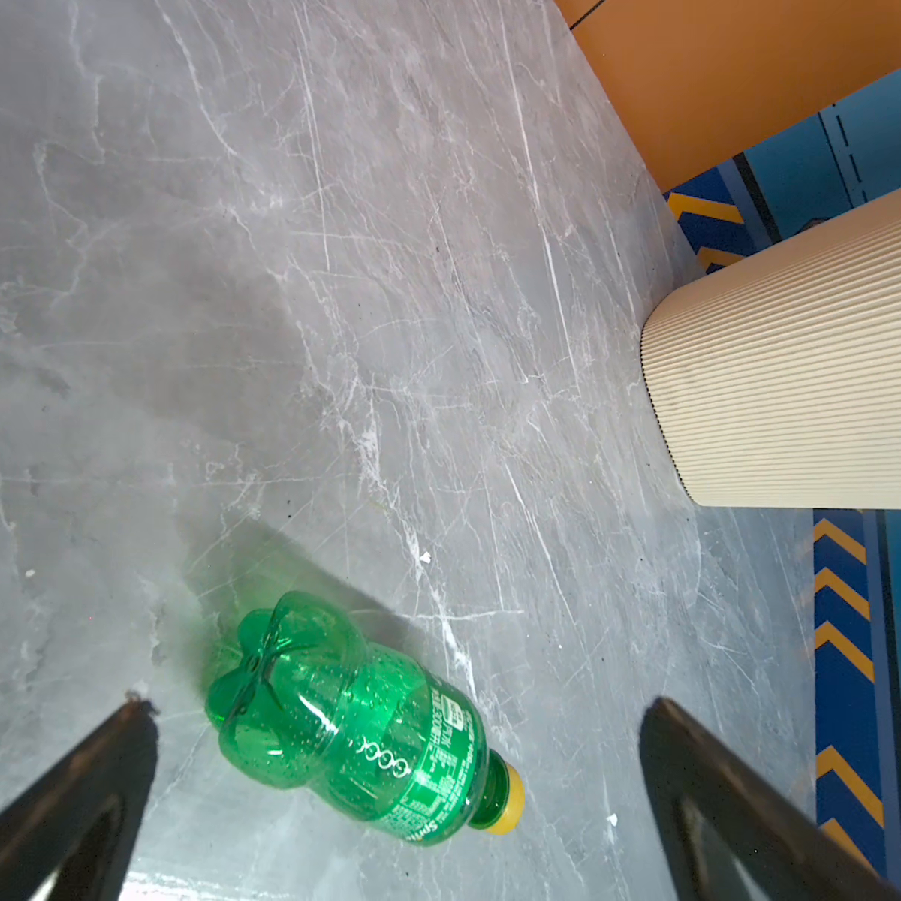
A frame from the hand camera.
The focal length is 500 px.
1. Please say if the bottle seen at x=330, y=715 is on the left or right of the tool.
left
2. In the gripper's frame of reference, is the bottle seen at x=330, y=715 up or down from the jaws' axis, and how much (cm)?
down: 6.9
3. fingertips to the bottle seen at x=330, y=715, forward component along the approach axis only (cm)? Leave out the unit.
5.5
